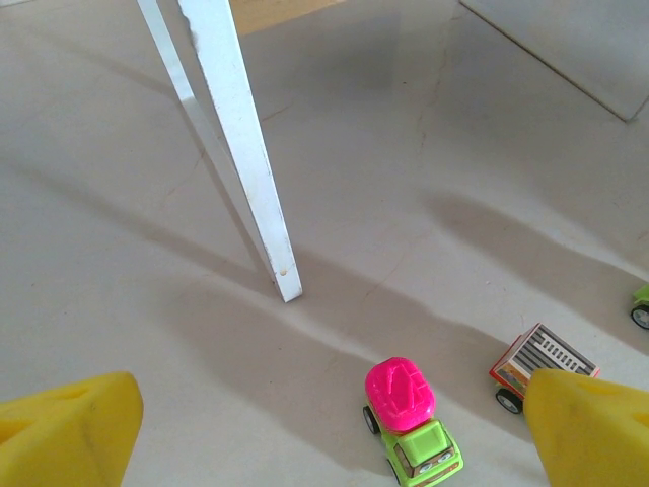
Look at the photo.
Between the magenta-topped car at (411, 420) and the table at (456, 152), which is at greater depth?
The table.
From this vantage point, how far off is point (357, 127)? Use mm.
About 300 mm.
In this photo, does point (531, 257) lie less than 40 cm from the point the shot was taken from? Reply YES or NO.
YES.
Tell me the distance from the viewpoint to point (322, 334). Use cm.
About 21.6 cm.
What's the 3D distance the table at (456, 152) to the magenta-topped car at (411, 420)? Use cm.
About 19.1 cm.
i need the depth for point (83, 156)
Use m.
About 0.296 m.
